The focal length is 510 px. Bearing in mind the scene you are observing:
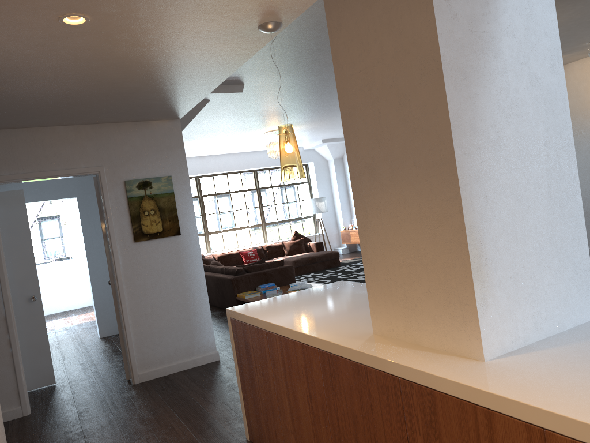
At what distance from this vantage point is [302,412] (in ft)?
8.19

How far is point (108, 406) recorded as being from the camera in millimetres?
4368

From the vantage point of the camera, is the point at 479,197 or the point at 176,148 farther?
the point at 176,148

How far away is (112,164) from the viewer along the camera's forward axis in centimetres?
489

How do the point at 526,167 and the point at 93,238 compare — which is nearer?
the point at 526,167

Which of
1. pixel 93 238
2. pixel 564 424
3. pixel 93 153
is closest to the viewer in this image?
pixel 564 424

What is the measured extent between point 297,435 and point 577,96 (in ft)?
24.5

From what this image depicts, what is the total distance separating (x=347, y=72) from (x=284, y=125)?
3.07 feet

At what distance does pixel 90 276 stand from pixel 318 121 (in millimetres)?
5031

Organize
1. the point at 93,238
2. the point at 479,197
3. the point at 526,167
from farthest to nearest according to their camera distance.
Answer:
the point at 93,238, the point at 526,167, the point at 479,197

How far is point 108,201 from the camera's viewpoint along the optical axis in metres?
4.84

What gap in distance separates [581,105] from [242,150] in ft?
23.9

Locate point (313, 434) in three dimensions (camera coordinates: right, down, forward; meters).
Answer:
(0.09, 1.01, 2.42)

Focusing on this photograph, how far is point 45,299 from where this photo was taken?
10638 millimetres

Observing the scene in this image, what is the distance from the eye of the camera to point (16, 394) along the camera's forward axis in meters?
4.44

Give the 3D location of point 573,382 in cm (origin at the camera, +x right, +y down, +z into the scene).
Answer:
(75, 43, 138)

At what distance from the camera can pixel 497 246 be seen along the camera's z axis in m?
1.68

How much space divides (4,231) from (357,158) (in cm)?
443

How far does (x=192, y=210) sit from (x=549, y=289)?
13.0 feet

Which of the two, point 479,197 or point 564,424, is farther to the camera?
point 479,197

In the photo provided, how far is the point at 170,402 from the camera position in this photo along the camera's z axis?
13.9 feet

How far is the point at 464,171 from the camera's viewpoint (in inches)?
64.2

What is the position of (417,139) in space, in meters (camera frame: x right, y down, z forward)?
(0.42, -0.28, 1.75)
